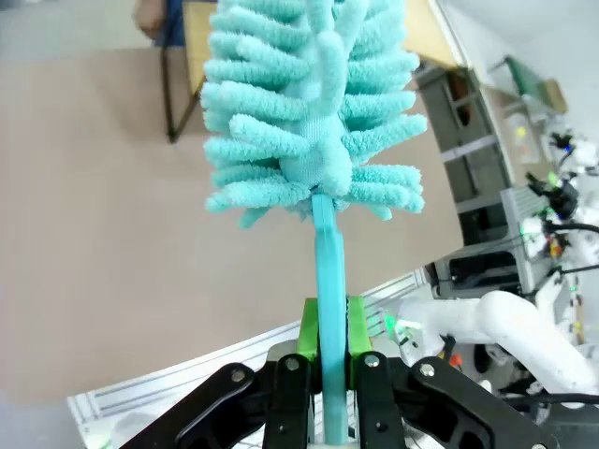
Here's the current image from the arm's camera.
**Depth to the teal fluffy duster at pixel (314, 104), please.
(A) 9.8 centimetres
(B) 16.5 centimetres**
A

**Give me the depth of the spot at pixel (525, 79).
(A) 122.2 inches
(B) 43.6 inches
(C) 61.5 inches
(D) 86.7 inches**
C

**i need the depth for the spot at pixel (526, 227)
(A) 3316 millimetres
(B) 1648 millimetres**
B

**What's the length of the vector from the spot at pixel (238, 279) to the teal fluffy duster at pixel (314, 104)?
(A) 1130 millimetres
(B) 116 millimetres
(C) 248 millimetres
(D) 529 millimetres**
D

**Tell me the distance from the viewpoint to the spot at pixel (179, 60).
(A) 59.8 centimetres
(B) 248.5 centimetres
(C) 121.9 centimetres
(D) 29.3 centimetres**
A

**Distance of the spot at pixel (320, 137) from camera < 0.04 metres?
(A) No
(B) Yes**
A

